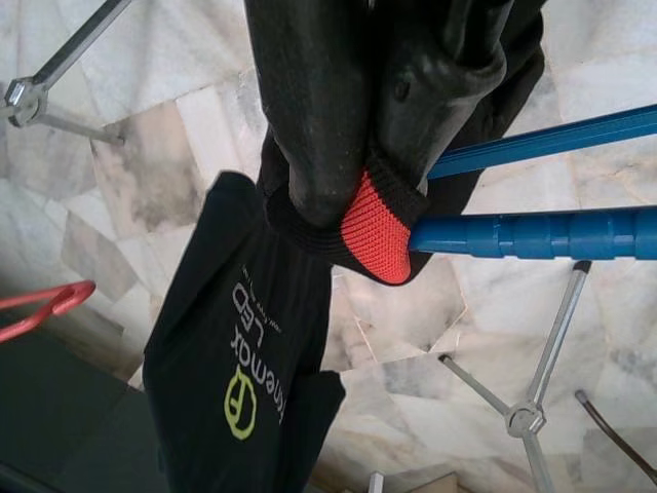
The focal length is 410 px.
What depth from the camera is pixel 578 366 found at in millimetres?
1030

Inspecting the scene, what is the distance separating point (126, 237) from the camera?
1.19m

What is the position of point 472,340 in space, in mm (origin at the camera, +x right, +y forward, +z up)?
(379, 1069, -220)

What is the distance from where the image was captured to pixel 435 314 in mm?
1054

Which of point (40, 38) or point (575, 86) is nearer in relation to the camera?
point (575, 86)

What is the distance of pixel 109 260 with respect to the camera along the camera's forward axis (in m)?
1.26

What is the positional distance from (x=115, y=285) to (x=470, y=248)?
141.9 cm

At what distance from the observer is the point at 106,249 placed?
4.046 feet

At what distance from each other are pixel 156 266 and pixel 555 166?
1074mm

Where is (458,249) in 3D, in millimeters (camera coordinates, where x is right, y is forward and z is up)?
(34, 108, 2)

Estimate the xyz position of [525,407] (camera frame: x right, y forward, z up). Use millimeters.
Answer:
(382, 787, -292)

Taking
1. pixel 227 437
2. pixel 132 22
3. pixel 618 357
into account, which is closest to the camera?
pixel 227 437

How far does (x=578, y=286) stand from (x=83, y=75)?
1.18 metres

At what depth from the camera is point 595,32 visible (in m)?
0.66

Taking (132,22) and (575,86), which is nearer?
(575,86)

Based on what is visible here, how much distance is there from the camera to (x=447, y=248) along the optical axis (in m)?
0.10

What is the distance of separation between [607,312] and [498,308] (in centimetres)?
23.5

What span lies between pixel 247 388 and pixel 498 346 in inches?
32.70

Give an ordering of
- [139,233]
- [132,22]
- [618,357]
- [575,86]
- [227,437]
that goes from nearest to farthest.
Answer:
[227,437] → [575,86] → [132,22] → [618,357] → [139,233]

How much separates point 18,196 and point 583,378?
1658mm

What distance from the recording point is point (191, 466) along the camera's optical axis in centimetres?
33.9

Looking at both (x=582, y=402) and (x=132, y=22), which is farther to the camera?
(x=582, y=402)

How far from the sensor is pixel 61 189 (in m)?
1.14
